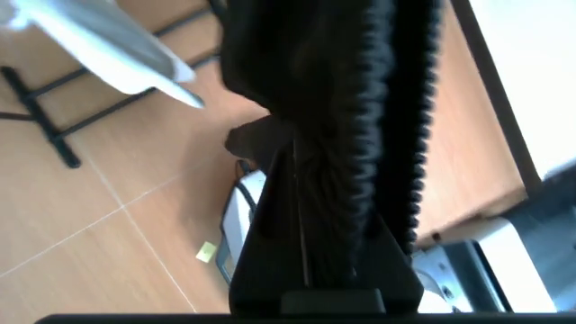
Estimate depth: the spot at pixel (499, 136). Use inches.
About 56.5 inches
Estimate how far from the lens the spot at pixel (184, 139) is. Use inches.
About 46.1 inches
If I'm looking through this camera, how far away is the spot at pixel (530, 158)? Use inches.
About 55.5 inches
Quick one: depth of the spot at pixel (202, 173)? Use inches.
About 46.7 inches
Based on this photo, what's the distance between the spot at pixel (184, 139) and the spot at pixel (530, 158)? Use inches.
About 63.0 inches
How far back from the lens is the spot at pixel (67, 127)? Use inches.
About 42.8 inches
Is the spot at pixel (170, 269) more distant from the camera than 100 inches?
No
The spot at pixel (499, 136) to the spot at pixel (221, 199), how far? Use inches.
About 53.3 inches
